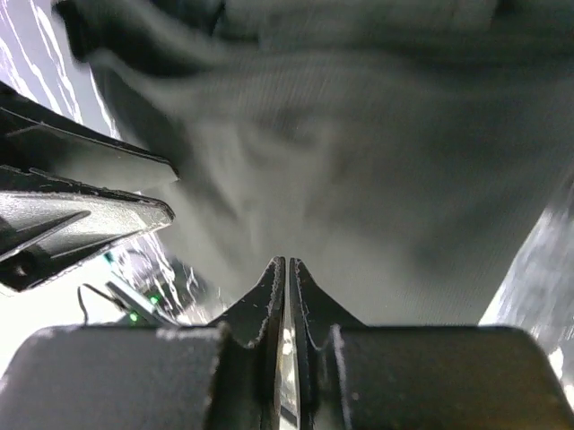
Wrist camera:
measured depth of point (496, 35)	3.6 inches
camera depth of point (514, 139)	4.0 inches
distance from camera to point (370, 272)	6.7 inches
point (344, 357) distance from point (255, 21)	5.2 inches
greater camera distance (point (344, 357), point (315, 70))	point (315, 70)
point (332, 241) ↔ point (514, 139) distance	3.7 inches
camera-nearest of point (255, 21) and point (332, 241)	point (255, 21)
